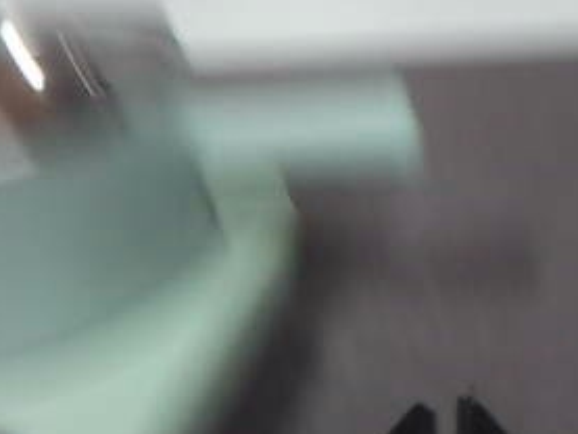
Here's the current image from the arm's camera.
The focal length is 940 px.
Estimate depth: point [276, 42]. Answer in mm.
757 mm or so.

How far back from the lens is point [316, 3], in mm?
That's 731 mm.

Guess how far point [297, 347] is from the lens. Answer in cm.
It's roughly 39.3 cm from the lens.

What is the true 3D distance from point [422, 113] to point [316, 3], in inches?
roughly 7.5 in

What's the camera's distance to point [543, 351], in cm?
About 36.1 cm.

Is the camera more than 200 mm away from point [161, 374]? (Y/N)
Y

